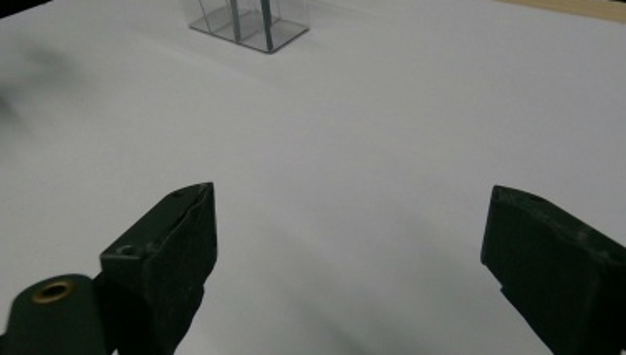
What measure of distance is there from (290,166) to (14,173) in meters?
0.203

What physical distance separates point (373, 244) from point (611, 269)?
12.4 centimetres

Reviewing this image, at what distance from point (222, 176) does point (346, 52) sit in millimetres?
163

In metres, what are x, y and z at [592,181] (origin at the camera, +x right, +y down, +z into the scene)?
(0.151, 0.002, 0.193)

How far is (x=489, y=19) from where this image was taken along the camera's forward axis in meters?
0.326

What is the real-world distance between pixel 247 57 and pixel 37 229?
209 mm

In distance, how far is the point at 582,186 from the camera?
0.192 meters

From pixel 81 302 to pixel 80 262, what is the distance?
171 mm

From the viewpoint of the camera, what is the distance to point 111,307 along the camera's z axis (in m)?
0.064

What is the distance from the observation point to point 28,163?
0.263 m

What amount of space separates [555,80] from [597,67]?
36 mm

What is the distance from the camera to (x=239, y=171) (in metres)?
0.230

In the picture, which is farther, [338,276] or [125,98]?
[125,98]

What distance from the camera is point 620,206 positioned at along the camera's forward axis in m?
0.181

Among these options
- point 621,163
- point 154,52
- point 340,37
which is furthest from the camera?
point 154,52

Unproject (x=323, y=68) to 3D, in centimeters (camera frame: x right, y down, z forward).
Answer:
(0.9, -9.0, 29.9)

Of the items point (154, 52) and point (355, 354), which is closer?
point (355, 354)

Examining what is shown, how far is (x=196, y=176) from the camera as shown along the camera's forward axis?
232 mm

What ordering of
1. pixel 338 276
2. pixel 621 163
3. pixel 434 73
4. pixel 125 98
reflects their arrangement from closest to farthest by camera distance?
pixel 338 276 → pixel 621 163 → pixel 434 73 → pixel 125 98

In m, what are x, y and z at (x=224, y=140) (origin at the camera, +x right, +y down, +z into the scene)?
(-0.062, -0.026, 0.253)

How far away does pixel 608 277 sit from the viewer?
6.2cm

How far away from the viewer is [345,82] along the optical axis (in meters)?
0.283

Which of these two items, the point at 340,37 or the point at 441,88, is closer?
the point at 441,88
